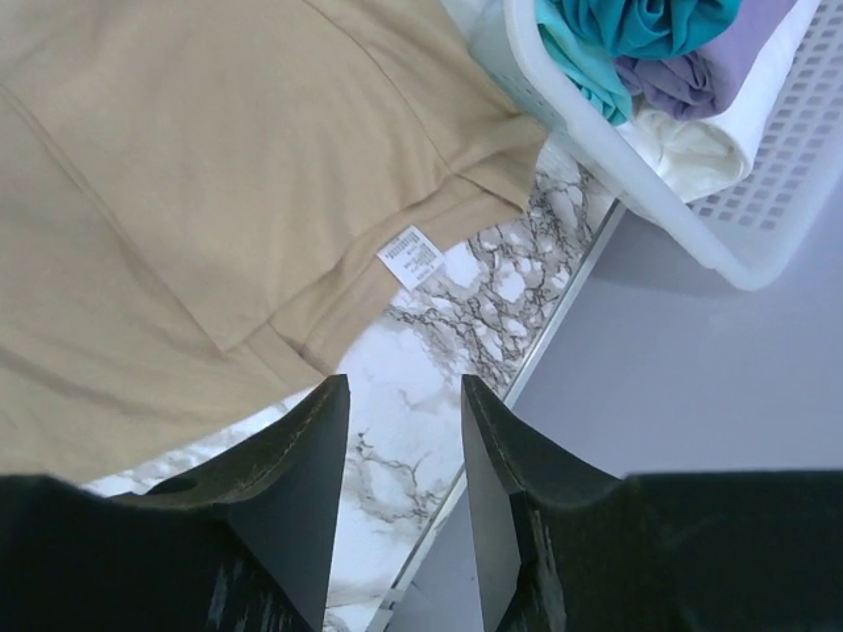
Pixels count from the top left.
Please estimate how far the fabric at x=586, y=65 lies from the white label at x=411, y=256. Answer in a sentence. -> The estimated distance from the white label at x=411, y=256 to the fabric at x=586, y=65 is 14.5 cm.
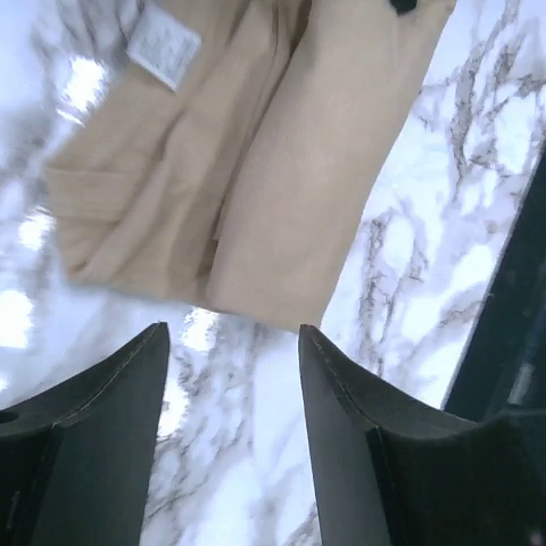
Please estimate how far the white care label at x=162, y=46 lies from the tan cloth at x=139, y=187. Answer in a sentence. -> The estimated distance from the tan cloth at x=139, y=187 to the white care label at x=162, y=46 is 7.4 cm.
